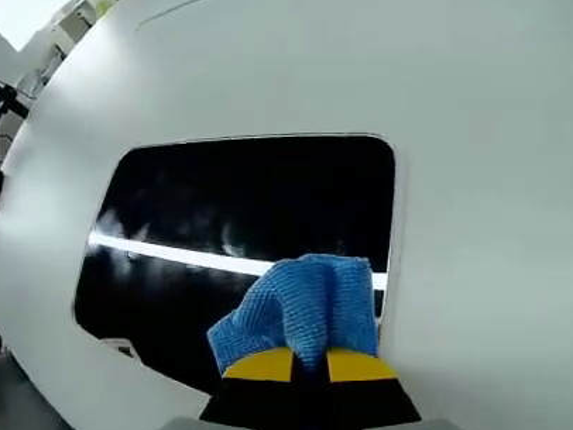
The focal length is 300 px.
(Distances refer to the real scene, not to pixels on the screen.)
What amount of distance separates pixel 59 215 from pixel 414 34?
1.294ft

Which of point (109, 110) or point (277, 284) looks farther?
point (109, 110)

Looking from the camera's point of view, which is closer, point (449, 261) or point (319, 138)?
point (449, 261)

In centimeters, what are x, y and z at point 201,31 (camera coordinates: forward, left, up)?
(31.2, 10.9, 23.1)

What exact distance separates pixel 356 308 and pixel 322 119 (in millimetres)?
128

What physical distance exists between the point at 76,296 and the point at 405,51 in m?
0.334

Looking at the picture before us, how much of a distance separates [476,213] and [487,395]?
95 millimetres

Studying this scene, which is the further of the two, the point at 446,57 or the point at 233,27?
the point at 233,27

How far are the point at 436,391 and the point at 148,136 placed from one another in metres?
0.288

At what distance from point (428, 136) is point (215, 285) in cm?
15.3

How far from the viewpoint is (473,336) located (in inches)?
4.42

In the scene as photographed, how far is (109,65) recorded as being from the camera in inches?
15.34

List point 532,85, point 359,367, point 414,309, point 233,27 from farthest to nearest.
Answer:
point 233,27 → point 532,85 → point 414,309 → point 359,367

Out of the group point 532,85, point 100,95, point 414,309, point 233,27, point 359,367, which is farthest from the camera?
point 100,95

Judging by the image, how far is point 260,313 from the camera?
113 mm

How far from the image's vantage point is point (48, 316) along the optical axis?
0.210 meters

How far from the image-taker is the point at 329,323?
107mm

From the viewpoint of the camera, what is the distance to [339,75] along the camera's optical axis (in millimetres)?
203

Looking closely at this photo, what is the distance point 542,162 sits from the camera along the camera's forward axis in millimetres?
129

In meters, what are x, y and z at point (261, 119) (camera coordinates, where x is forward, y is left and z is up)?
(0.207, 0.018, 0.069)

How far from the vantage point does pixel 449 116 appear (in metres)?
0.161

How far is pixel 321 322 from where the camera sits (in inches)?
4.06

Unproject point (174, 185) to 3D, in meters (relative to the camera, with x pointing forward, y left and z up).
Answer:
(0.202, 0.080, 0.021)
